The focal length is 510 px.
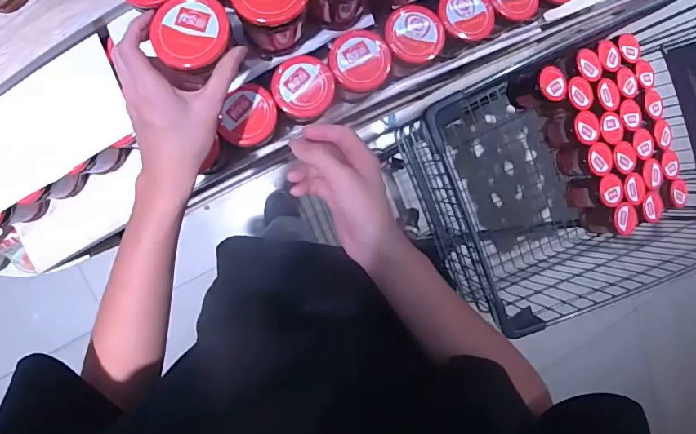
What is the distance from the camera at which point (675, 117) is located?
2.962ft

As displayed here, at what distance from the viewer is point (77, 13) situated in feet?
1.478

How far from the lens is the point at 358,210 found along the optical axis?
43.2cm

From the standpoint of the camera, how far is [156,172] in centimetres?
39.8

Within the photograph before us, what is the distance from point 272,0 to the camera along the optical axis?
374 mm

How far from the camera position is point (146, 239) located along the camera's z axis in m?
0.402

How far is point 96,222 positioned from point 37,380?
0.335m

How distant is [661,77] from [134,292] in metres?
1.042

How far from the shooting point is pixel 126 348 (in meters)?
0.397

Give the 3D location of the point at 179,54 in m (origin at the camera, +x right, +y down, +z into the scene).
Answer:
(-0.133, -0.132, 0.373)

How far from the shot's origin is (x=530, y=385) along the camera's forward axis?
16.04 inches

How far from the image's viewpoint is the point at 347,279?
504 mm

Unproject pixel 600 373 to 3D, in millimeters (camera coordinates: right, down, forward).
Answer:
(945, 570, 1642)

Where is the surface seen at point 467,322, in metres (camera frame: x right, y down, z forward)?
(0.104, 0.091, 0.422)
